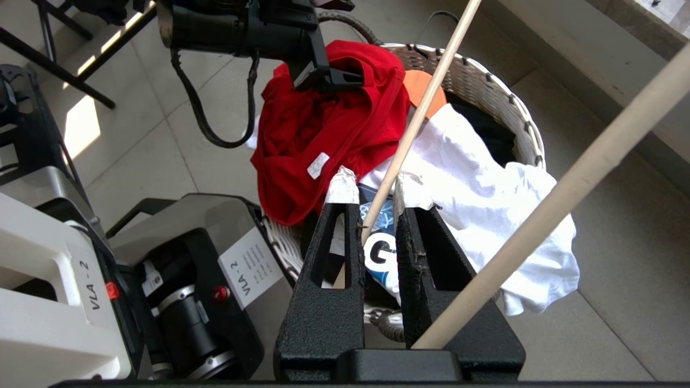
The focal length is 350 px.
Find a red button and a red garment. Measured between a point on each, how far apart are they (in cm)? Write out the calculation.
Red button: at (111, 287), depth ≈ 45.4 cm
Red garment: at (346, 124), depth ≈ 39.1 cm
Difference in the image plane ≈ 36.3 cm
Depth difference = 45.4 - 39.1 = 6.3 cm
Total distance = √(difference in the image plane² + depth difference²) = √(36.3² + 6.3²) = 36.8 cm
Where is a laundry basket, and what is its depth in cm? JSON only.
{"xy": [470, 81], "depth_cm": 43.8}
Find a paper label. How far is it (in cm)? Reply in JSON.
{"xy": [248, 263], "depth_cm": 57.4}
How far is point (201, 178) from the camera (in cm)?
98.9
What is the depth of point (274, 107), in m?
0.410
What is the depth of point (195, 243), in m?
0.632
